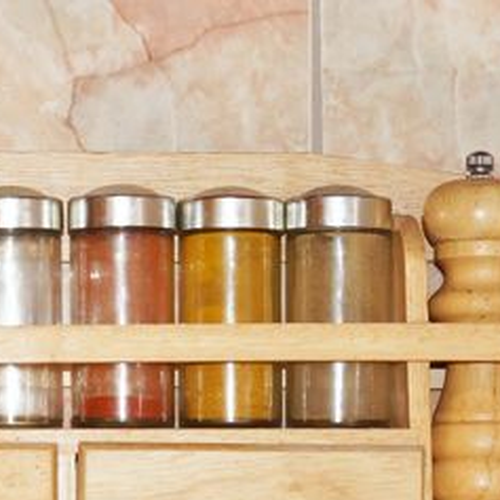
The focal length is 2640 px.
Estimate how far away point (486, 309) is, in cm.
109.6
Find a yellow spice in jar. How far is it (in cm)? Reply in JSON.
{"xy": [231, 300], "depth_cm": 110.2}
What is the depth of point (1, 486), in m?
1.077
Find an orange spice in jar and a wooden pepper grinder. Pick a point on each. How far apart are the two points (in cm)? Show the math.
Orange spice in jar: pixel (123, 298), depth ≈ 110.6 cm
Wooden pepper grinder: pixel (484, 389), depth ≈ 110.1 cm
Gap across the image ≈ 15.5 cm
Depth gap = 110.6 - 110.1 = 0.5 cm
Total distance = √(gap across the image² + depth gap²) = √(15.5² + 0.5²) = 15.5 cm
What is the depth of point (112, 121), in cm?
118.2
